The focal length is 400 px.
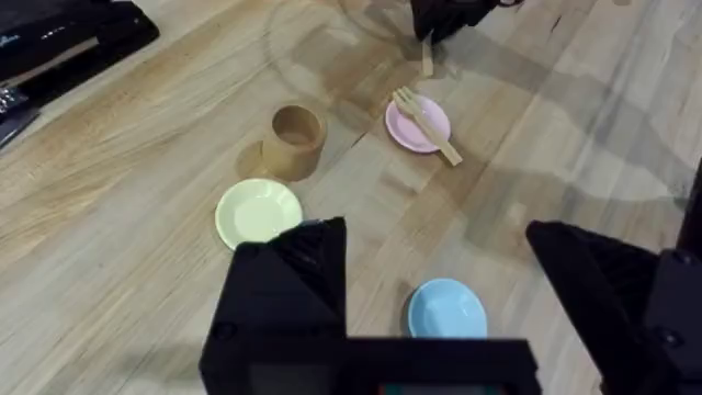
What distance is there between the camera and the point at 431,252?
1.351 feet

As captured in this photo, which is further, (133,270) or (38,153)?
(38,153)

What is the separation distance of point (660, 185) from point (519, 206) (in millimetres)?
227

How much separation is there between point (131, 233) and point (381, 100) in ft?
0.993

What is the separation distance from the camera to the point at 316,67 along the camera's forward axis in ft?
1.567

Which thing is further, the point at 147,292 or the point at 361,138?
the point at 361,138

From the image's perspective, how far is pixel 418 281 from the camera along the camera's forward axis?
39.5 cm

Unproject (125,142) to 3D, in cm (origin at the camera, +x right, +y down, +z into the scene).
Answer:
(-21.5, -5.7, 38.7)

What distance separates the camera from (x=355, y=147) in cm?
44.3

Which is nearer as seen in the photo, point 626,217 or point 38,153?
point 38,153

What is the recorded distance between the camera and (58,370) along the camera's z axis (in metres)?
0.302

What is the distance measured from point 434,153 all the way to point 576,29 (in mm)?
372

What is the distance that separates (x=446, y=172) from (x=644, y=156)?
303mm

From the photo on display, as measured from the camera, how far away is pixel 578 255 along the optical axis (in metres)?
0.139

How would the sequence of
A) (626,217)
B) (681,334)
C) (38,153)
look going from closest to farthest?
1. (681,334)
2. (38,153)
3. (626,217)

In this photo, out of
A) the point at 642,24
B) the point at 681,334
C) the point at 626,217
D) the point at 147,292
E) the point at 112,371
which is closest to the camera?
the point at 681,334

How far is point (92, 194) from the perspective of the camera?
360mm

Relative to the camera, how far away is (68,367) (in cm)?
30.4

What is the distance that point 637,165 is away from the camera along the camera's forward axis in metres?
0.533

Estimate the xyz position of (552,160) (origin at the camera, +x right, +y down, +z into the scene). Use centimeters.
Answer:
(25.7, -5.1, 50.2)

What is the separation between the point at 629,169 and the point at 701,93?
0.829 feet

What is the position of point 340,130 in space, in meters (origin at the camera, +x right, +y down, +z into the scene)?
(-0.008, -0.080, 0.449)

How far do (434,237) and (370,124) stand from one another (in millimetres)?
148
